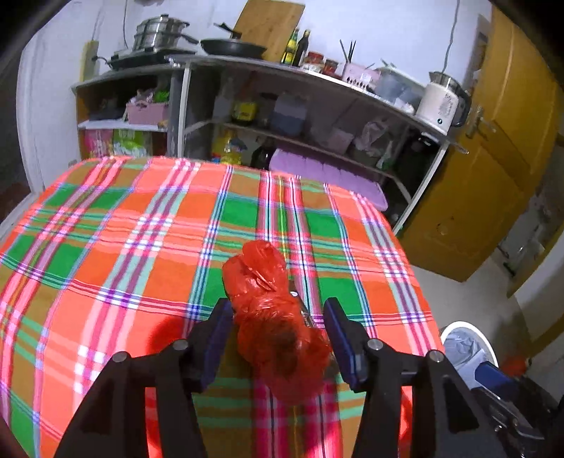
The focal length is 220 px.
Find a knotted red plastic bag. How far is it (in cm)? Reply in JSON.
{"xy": [288, 353], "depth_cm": 11.1}
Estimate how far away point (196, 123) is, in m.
0.816
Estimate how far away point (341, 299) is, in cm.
20.2
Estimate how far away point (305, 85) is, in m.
0.826
